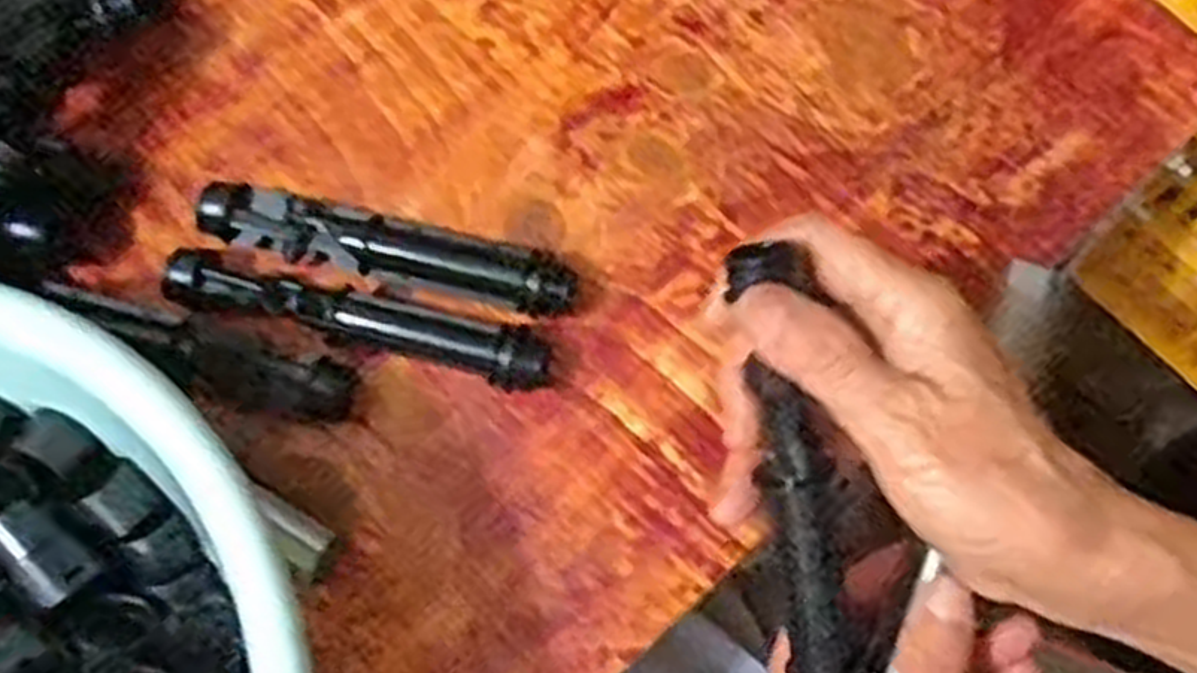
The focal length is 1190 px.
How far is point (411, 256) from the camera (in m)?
0.441
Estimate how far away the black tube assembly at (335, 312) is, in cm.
44.4
